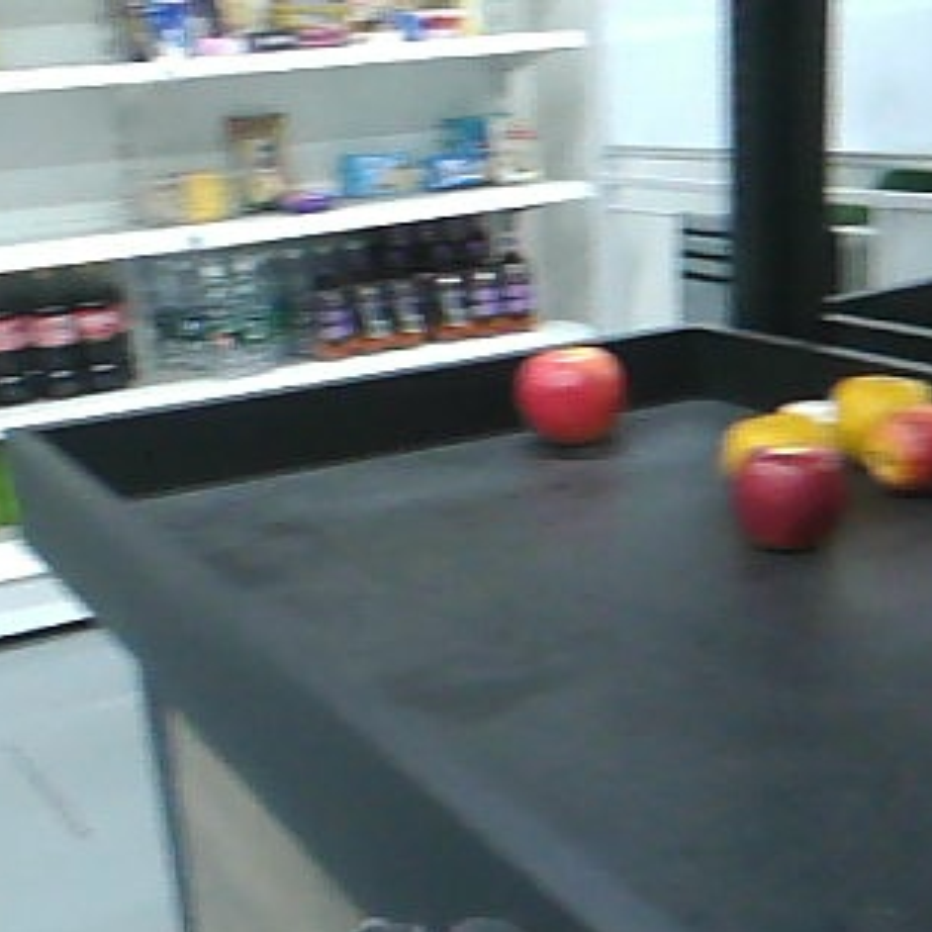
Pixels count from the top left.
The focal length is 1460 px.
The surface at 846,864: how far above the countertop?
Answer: 0 mm
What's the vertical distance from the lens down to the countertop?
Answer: 348 mm
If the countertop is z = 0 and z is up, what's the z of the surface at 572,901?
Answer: 66 mm
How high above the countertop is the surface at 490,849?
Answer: 62 mm
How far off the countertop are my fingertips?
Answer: 274 mm
